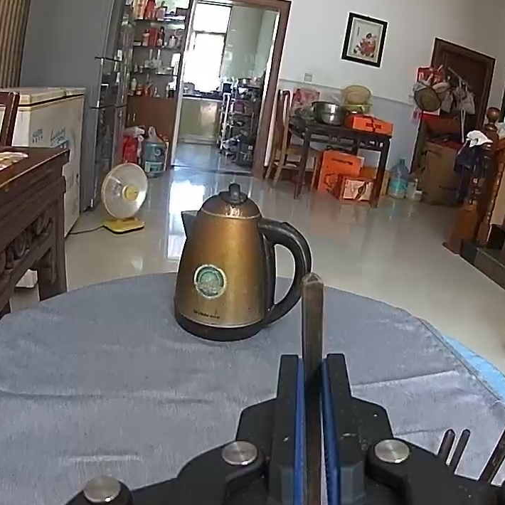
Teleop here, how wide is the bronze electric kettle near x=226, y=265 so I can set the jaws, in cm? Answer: 20.5 centimetres
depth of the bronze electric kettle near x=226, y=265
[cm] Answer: 65.1 centimetres
